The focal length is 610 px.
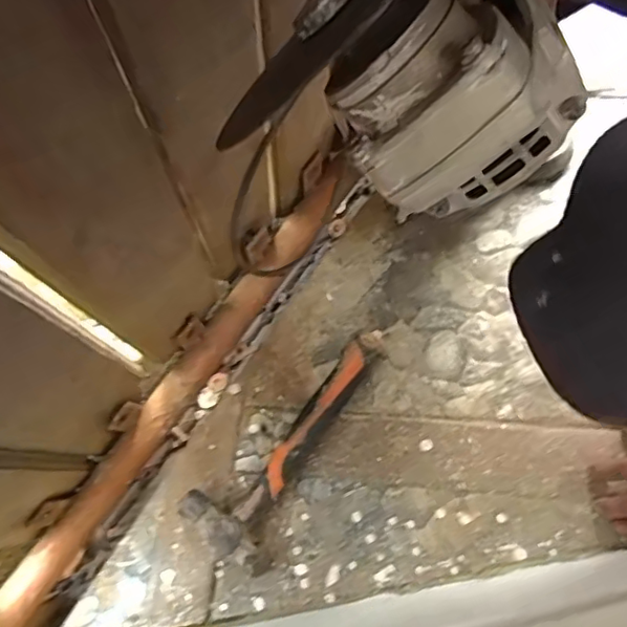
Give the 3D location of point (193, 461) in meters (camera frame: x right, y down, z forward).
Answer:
(-0.131, 0.162, 0.665)

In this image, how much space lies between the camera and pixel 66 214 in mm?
348

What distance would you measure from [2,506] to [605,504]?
54.4cm

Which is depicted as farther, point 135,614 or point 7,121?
point 135,614

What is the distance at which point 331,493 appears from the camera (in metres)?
0.63

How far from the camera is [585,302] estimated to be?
0.909ft

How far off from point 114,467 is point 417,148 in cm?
59.9

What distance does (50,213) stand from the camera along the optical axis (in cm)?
33.5

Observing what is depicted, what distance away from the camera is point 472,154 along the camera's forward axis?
158 mm

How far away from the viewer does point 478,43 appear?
0.480ft

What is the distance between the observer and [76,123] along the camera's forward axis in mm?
312

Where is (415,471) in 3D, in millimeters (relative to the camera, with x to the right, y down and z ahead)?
(104, 160, 617)

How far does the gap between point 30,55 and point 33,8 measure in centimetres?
2.0

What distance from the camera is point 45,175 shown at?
0.31 metres

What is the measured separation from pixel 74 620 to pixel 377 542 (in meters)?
0.33

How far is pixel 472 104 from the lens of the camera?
15.2 cm

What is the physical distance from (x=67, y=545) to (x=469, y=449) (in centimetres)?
43.1

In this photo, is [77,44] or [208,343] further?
[208,343]

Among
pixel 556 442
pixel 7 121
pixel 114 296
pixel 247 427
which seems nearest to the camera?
pixel 7 121

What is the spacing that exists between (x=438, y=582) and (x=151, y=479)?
15.49 inches

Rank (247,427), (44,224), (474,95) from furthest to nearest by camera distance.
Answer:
(247,427)
(44,224)
(474,95)

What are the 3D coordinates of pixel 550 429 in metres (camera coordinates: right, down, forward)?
(0.236, 0.115, 0.604)

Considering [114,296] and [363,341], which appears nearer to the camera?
[114,296]
